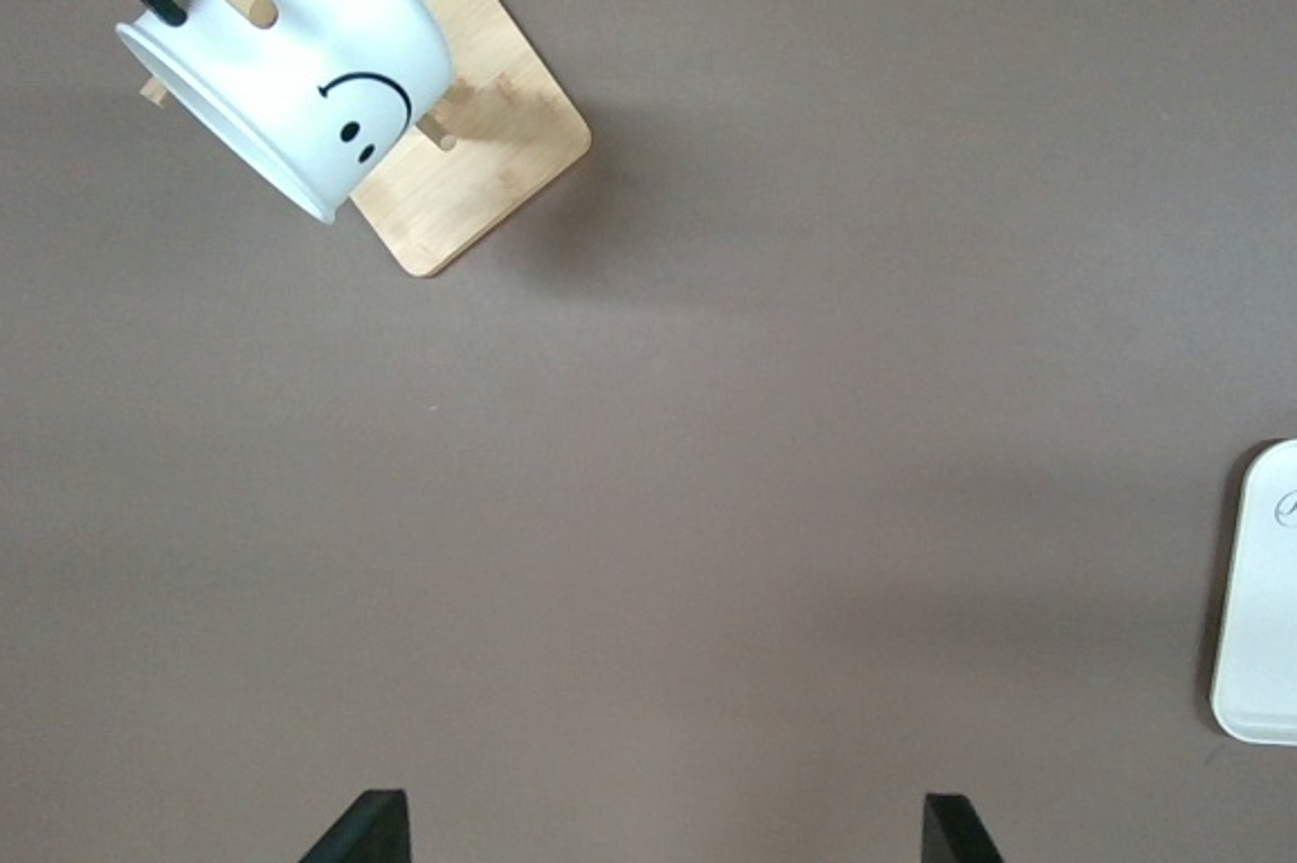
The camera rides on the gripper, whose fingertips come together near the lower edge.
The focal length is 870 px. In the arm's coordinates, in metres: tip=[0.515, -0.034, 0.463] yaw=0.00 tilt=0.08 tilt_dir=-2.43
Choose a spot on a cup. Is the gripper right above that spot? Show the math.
Cup: at (313, 95)
Where the gripper would land: (749, 504)
Gap right in the image ≈ -0.149 m
Gap up in the image ≈ 0.196 m
Image right, in the arm's axes = (cos(yaw), sin(yaw)) = (cos(0.00), sin(0.00)) = (1.000, 0.000)
Image up, in the arm's axes = (-sin(yaw), cos(yaw)) = (0.000, 1.000)
Move = gap right × image right + gap up × image up = -0.149 × (1.000, 0.000) + 0.196 × (0.000, 1.000) = (-0.149, 0.196) m
Target = tip + move = (0.515, -0.034) + (-0.149, 0.196) = (0.366, 0.162) m
Distance to move = √((-0.149)² + 0.196²) = 0.246 m
Lined up (within 0.02 m)? 0.246 ≥ 0.02, so no
